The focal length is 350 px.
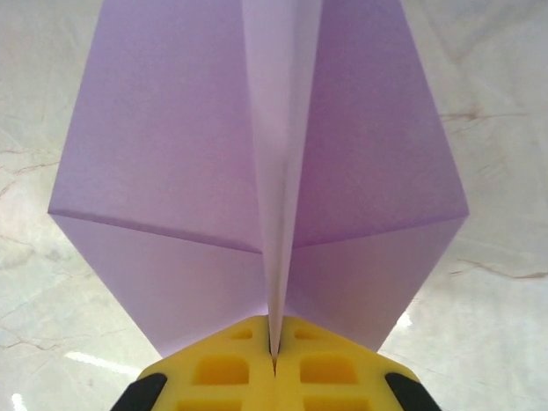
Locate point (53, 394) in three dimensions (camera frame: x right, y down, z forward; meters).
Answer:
(-0.104, 0.089, 0.160)

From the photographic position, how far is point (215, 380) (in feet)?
0.238

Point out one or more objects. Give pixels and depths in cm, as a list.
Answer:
- paper plane (274, 169): 10.0 cm

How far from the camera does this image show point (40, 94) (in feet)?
0.406

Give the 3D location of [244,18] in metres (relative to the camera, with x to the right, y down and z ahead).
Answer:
(-0.008, -0.050, 0.092)

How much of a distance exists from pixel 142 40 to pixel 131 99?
0.056 ft

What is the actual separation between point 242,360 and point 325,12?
0.276 feet

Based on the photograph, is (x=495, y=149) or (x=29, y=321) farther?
(x=29, y=321)

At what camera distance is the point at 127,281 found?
11.3 cm

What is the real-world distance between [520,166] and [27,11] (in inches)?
6.59

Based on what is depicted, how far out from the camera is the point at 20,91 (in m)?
0.125

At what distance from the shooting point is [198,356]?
70mm

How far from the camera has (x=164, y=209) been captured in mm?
107

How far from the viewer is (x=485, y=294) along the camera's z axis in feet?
0.368

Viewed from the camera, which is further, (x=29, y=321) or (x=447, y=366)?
(x=29, y=321)

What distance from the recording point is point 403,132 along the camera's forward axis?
3.57 inches

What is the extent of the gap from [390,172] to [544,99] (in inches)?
1.90
